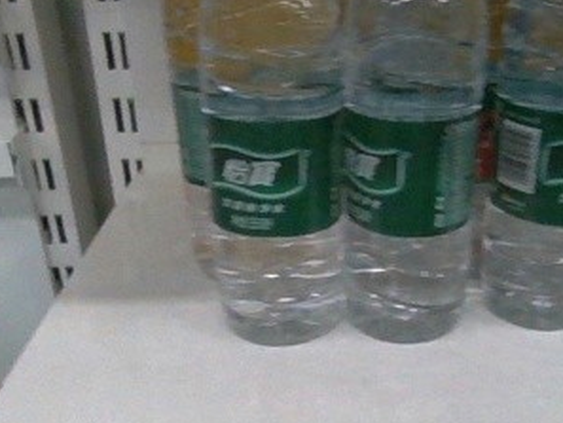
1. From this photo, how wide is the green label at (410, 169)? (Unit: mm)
58 millimetres
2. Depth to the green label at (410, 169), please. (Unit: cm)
33.1 centimetres
